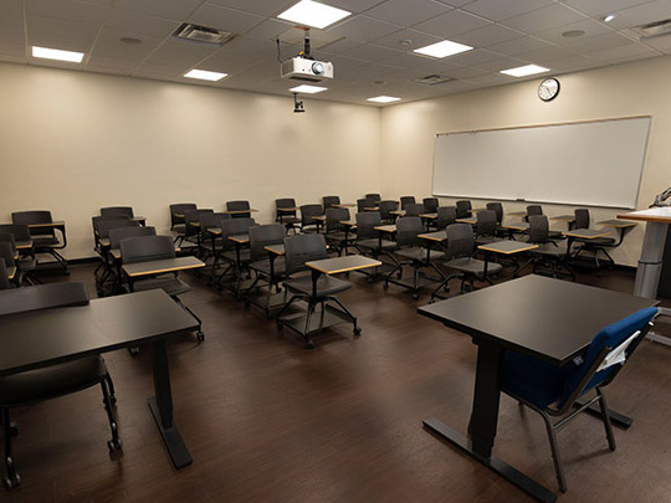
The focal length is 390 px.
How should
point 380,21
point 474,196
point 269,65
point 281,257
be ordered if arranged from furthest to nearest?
point 474,196 → point 269,65 → point 281,257 → point 380,21

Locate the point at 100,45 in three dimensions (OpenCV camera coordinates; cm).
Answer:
(-291, -257, 505)

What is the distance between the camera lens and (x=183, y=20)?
418cm

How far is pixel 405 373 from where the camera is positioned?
3014mm

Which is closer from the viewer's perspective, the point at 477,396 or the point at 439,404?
the point at 477,396

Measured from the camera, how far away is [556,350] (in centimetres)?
155

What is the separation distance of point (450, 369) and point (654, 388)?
57.8 inches

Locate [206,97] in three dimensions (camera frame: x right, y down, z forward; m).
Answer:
(-2.41, -2.94, 7.56)

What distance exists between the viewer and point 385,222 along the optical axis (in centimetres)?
804

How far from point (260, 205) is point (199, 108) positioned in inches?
85.9

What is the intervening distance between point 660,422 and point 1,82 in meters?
8.52

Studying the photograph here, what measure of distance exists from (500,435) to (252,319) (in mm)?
2704

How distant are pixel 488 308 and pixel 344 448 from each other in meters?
1.15

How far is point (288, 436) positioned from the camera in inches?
92.2

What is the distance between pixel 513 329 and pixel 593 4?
359cm

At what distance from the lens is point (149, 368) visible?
3.20 meters

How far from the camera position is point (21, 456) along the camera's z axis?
2253mm

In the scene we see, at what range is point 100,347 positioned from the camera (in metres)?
1.77

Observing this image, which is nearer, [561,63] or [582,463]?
[582,463]

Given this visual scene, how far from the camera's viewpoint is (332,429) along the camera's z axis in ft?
7.85

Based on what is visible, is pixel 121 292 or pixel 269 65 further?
pixel 269 65

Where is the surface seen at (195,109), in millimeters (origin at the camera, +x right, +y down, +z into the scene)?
(-2589, -2661, 7469)

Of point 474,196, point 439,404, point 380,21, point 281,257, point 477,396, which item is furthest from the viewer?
point 474,196
